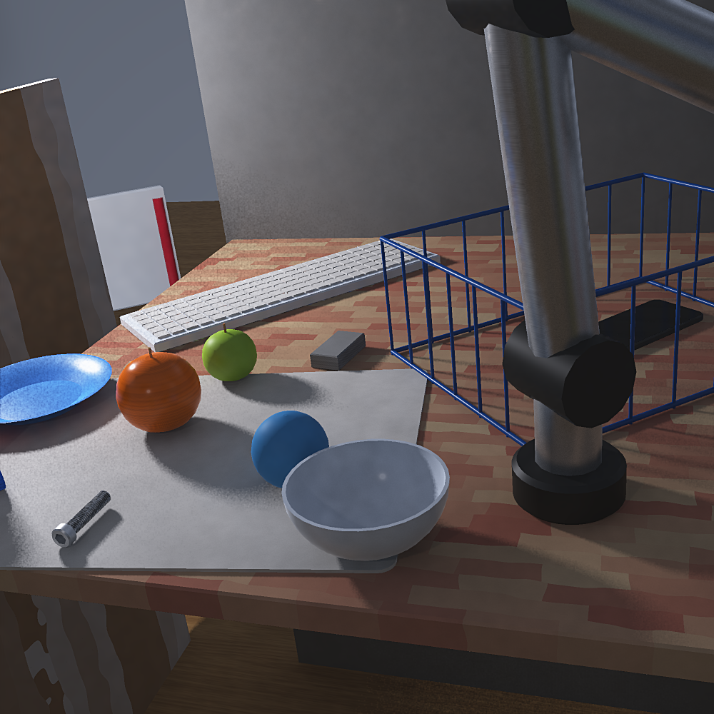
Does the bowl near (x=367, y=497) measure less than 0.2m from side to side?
yes

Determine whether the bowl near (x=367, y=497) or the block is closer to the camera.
the bowl

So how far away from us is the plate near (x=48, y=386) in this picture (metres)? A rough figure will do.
1.00m

